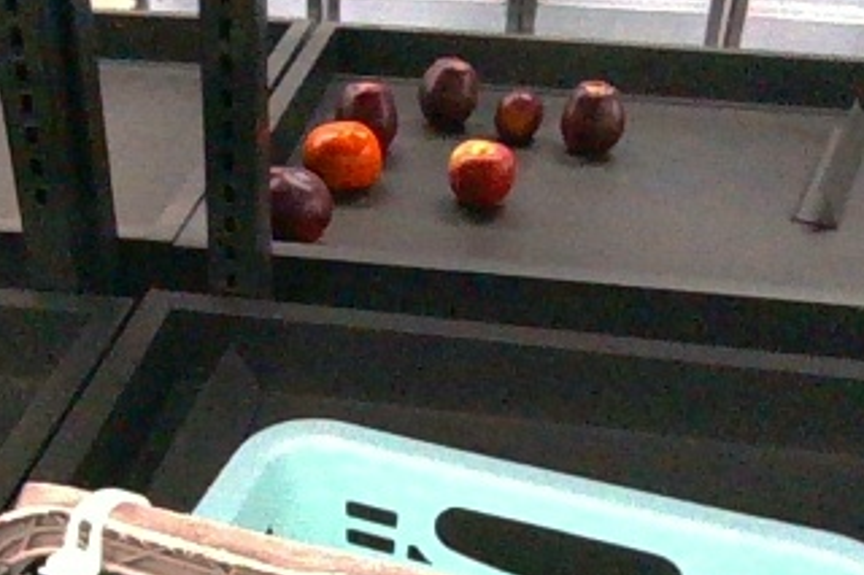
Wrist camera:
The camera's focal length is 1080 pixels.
The orange fruit at (344, 152) less wide than 5cm?
nope
Which is farther from the spot the photo was taken from, the red fruit at (481, 166) or the dark purple fruit at (452, 85)?
the dark purple fruit
Work out how far the orange fruit at (344, 152) is from the camera's viewpoint.
124cm
